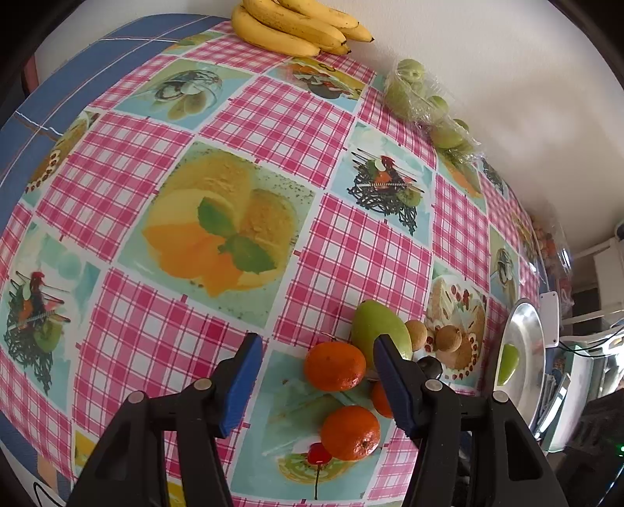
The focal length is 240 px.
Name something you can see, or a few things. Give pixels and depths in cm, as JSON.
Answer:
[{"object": "dark fruit", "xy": [429, 366], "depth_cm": 16.9}]

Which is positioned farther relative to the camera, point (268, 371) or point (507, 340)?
point (507, 340)

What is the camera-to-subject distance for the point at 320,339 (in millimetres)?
162

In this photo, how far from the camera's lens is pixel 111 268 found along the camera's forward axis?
11.8 cm

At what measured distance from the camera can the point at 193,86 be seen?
0.17 metres

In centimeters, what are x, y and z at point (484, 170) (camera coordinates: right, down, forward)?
(32.9, -20.4, 35.0)

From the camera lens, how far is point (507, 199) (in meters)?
0.37

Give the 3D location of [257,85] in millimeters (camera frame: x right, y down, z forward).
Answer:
(-63, -205, 195)

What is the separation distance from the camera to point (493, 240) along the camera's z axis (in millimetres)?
289

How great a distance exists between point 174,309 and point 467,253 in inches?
12.01

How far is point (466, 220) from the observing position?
267 mm

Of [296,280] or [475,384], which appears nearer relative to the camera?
[296,280]

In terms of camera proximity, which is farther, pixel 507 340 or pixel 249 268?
pixel 507 340

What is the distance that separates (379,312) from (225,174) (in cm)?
15.0

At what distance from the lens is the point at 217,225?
15.3 centimetres

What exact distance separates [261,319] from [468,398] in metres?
0.12

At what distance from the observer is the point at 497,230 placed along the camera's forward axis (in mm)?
300

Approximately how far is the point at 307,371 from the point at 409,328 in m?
0.09
